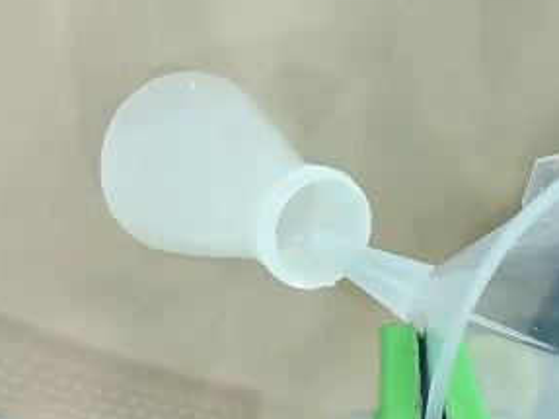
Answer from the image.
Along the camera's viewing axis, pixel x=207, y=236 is 12.2 inches out.
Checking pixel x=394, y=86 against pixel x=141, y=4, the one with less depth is pixel x=141, y=4.
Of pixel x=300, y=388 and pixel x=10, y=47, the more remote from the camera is pixel x=300, y=388.
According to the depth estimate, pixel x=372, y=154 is 18.6 inches from the camera.
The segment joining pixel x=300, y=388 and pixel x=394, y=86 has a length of 8.7 inches.
